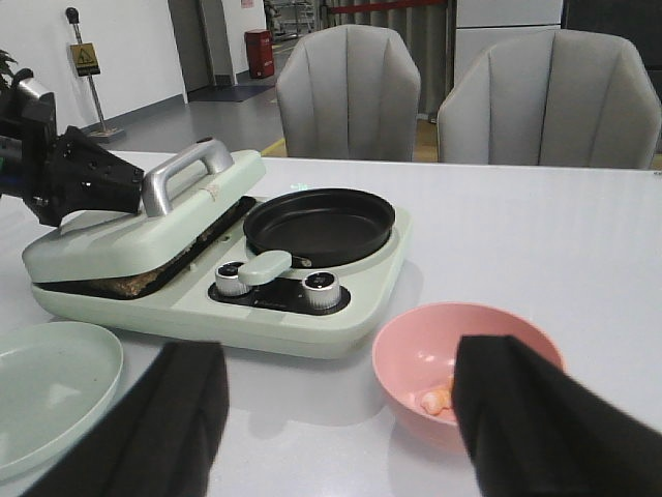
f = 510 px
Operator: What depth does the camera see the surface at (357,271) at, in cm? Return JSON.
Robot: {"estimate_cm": 47.5}
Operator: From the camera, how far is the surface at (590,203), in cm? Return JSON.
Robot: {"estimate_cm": 71.7}
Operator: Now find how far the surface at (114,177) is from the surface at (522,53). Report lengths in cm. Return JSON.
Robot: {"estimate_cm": 109.2}
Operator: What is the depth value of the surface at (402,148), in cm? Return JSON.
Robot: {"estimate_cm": 174.7}
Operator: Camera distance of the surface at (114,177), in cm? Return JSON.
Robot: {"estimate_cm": 45.2}
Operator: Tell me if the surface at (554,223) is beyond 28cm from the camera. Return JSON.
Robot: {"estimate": true}
